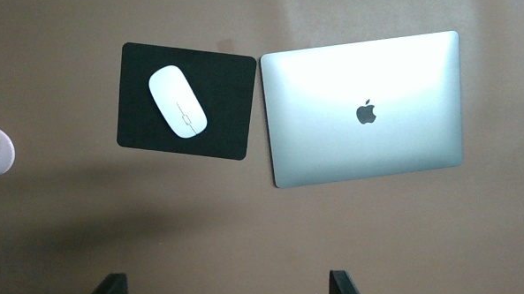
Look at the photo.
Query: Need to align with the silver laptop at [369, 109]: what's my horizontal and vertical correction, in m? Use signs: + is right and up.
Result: (0.193, 0.094)
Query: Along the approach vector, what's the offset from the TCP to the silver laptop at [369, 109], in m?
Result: 0.378
